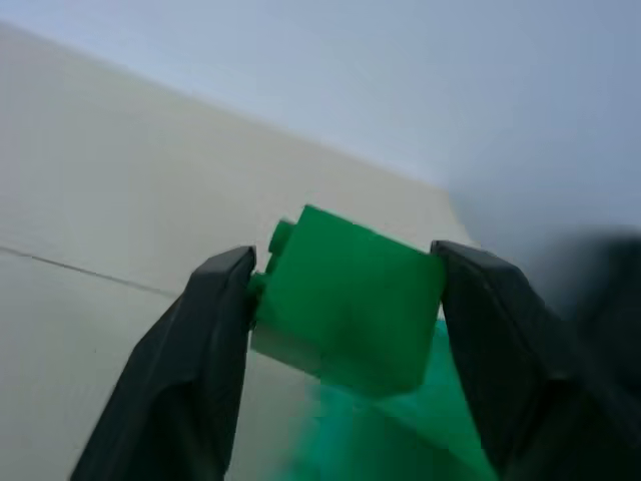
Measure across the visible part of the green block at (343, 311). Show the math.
Actual size ≈ 4.0 cm
Edges: (317, 377), (376, 233)
Size in the image = sqrt((376 - 317)^2 + (377 - 233)^2) = 156 px
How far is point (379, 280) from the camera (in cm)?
9.0
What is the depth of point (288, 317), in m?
0.09
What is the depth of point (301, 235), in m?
0.09
